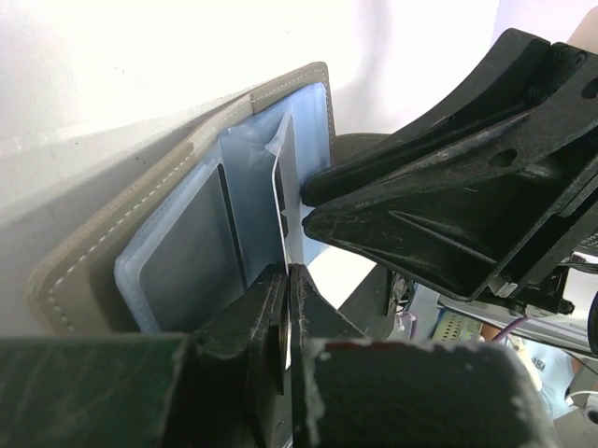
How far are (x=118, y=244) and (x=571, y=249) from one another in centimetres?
16.5

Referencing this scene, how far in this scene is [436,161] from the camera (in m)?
0.14

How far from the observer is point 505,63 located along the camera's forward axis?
0.16m

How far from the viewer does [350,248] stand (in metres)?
0.16

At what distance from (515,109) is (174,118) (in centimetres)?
14.3

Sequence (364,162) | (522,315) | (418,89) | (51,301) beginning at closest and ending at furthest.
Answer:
1. (51,301)
2. (364,162)
3. (418,89)
4. (522,315)

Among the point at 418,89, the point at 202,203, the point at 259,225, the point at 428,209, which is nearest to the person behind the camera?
the point at 202,203

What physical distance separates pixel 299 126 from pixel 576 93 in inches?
3.98

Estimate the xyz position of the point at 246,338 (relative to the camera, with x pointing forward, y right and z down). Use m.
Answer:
(0.072, -0.011, 0.022)

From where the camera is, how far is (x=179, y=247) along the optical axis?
0.10 m

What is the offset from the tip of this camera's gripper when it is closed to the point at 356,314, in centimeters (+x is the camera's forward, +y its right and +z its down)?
(17.0, 5.1, 5.9)

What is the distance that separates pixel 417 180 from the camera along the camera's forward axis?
0.14m

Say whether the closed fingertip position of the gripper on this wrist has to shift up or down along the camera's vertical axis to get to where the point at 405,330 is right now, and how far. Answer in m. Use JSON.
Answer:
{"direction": "down", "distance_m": 0.126}

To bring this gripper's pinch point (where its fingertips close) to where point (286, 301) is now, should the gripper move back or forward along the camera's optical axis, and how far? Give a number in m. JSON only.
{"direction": "back", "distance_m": 0.040}

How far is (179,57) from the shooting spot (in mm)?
110

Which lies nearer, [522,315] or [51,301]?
[51,301]

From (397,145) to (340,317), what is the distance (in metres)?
0.11

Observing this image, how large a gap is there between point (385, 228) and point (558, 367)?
5.335 feet

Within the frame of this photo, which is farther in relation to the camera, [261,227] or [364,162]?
[364,162]

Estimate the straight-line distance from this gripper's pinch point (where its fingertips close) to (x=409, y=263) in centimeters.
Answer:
5.5

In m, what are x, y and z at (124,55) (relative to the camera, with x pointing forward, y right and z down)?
(0.096, -0.047, -0.046)

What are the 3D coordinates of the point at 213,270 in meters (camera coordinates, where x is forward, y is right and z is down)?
(0.115, -0.028, 0.013)

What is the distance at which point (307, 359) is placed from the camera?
0.03m

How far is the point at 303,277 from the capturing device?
11.9 centimetres

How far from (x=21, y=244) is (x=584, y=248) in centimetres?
21.9

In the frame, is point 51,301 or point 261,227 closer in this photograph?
point 51,301

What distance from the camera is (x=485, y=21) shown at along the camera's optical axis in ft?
1.53
